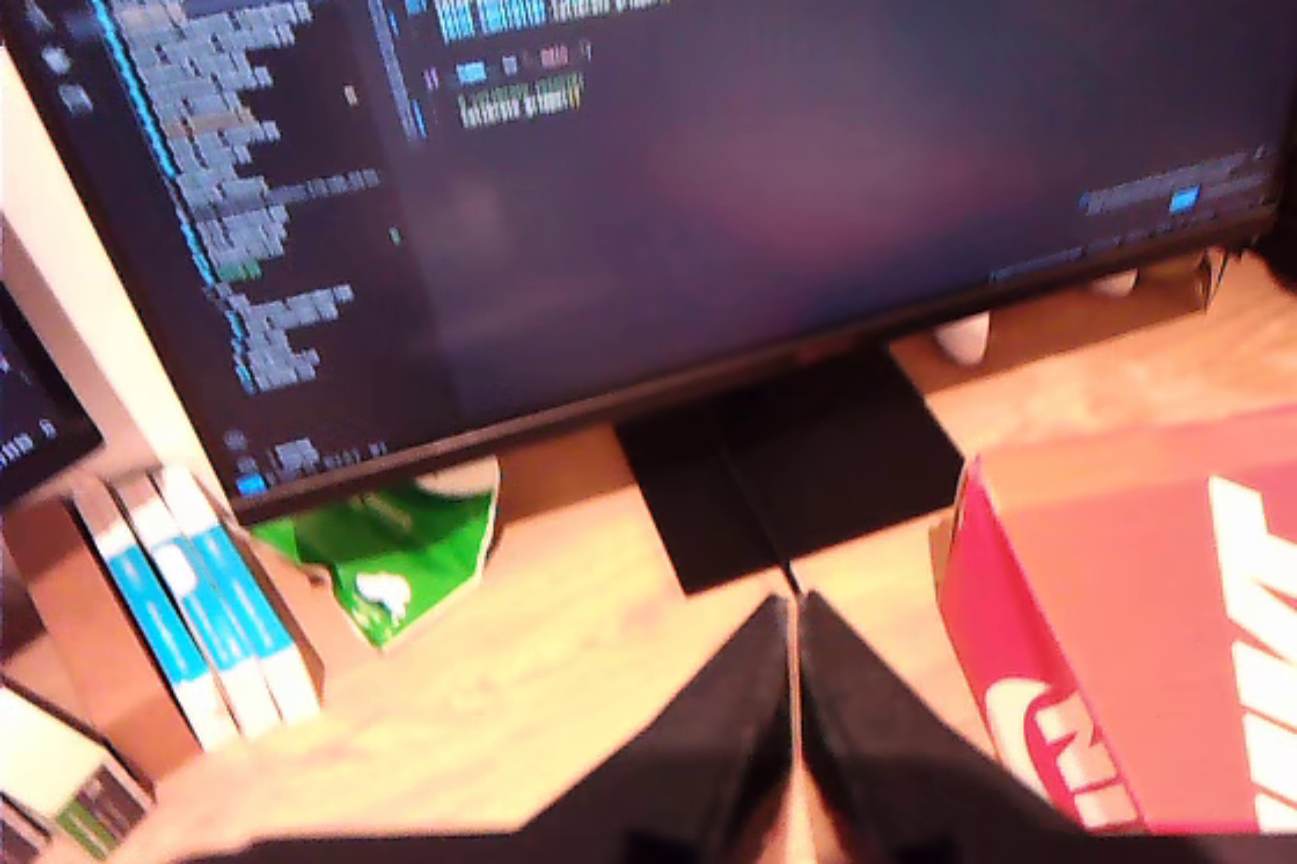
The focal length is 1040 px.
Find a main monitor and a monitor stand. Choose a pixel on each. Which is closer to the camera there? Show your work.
Main monitor: pixel (471, 137), depth ≈ 39.9 cm
Monitor stand: pixel (758, 476), depth ≈ 61.5 cm
Depths: 39.9 < 61.5
Answer: main monitor
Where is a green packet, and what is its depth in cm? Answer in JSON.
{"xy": [399, 550], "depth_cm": 57.2}
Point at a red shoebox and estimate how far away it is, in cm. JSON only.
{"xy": [1217, 624], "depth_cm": 41.4}
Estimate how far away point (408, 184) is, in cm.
40.0
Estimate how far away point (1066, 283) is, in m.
0.563
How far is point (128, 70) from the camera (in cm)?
34.5
